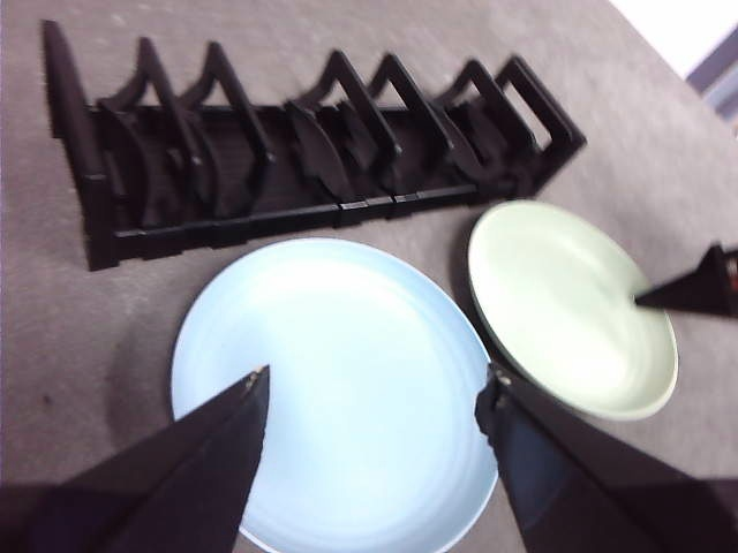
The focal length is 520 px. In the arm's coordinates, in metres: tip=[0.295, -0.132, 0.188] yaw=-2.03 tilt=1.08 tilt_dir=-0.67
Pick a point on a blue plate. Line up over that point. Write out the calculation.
Blue plate: pixel (377, 461)
Spot straight below the gripper: (255, 535)
Error right in the picture ≈ 0.068 m
Error up in the picture ≈ 0.048 m
Picture right, in the arm's axes = (cos(yaw), sin(yaw)) = (cos(-2.03), sin(-2.03)) = (-0.443, -0.896)
Picture up, in the arm's axes = (-sin(yaw), cos(yaw)) = (0.896, -0.443)
Move = error right * picture right + error up * picture up = 0.068 * (-0.443, -0.896) + 0.048 * (0.896, -0.443) = (0.013, -0.082) m
New position = tip + move = (0.295, -0.132) + (0.013, -0.082) = (0.308, -0.214) m
Length of the move = sqrt(0.013^2 + (-0.082)^2) = 0.083 m
Lined up before moving (within 0.02 m)? 0.083 >= 0.02, so no
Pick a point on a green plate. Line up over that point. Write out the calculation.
Green plate: pixel (555, 285)
Spot straight below the gripper: (255, 535)
Error right in the picture ≈ 0.234 m
Error up in the picture ≈ 0.223 m
Picture right, in the arm's axes = (cos(yaw), sin(yaw)) = (cos(-2.03), sin(-2.03)) = (-0.443, -0.896)
Picture up, in the arm's axes = (-sin(yaw), cos(yaw)) = (0.896, -0.443)
Move = error right * picture right + error up * picture up = 0.234 * (-0.443, -0.896) + 0.223 * (0.896, -0.443) = (0.096, -0.308) m
New position = tip + move = (0.295, -0.132) + (0.096, -0.308) = (0.391, -0.440) m
Length of the move = sqrt(0.096^2 + (-0.308)^2) = 0.323 m
Lined up before moving (within 0.02 m)? 0.323 >= 0.02, so no
